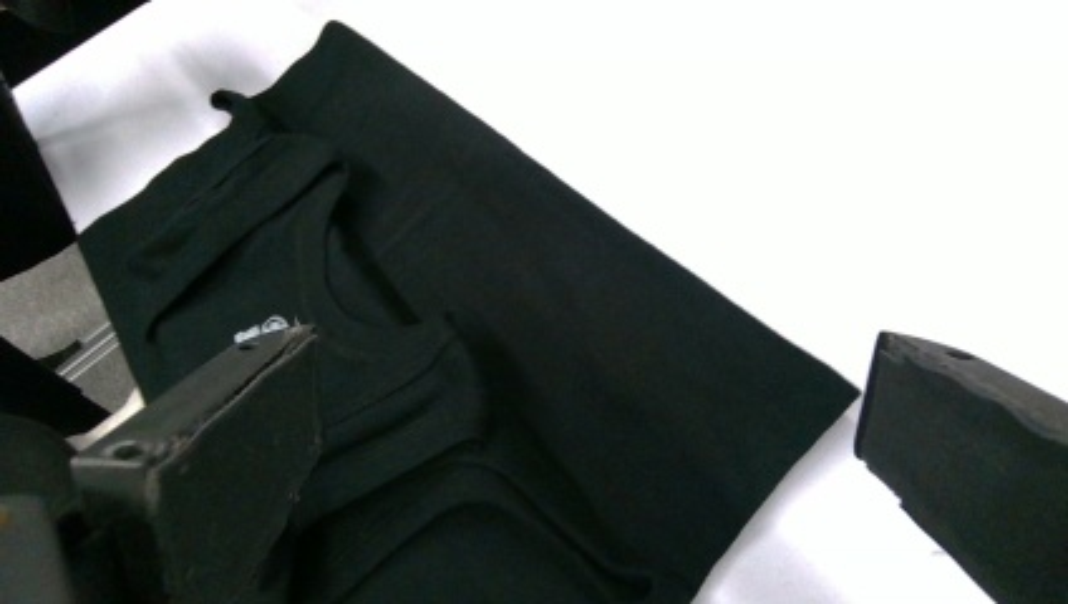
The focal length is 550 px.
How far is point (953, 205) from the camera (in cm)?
20.4
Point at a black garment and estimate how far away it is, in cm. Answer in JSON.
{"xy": [573, 413], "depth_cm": 19.8}
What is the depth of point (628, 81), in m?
0.274
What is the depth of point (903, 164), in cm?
21.7
